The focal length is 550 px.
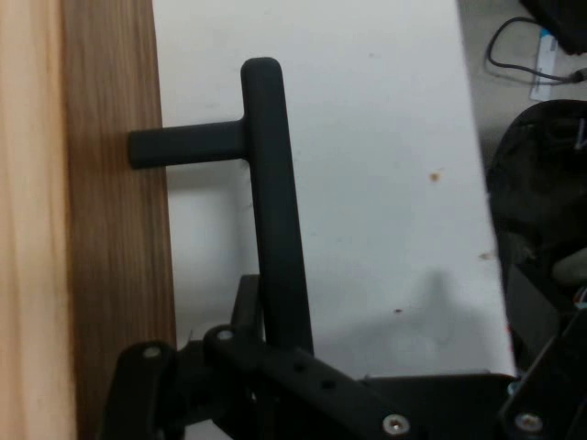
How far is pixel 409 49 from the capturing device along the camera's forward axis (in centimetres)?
25.6

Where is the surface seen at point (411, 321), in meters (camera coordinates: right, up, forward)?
(0.049, -0.043, 0.232)

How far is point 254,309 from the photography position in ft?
0.526

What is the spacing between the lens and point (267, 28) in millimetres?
265

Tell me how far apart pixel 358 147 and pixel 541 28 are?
2.090ft

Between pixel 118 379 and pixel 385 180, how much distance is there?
15.8 centimetres

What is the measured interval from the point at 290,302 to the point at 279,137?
5.6 centimetres

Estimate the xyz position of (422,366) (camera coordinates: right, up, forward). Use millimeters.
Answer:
(52, -60, 228)

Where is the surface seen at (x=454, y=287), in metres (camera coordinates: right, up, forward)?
(0.067, -0.029, 0.233)

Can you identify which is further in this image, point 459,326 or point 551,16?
point 551,16

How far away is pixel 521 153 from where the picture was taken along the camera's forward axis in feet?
2.004

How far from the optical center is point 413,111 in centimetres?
25.0

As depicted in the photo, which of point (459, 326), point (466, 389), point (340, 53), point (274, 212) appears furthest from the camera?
point (340, 53)

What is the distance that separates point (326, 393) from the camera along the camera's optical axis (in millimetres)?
106

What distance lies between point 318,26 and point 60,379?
20.1 cm

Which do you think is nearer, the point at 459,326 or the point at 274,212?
the point at 274,212

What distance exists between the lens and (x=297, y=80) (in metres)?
0.259

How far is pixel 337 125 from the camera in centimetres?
25.2

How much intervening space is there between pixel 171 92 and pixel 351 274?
4.71 inches

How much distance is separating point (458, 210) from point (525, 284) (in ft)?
0.233

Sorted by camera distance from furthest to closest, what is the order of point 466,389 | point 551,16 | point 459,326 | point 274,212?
point 551,16, point 459,326, point 274,212, point 466,389

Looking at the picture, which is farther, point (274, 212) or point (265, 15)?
point (265, 15)

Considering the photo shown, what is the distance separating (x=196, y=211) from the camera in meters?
0.247
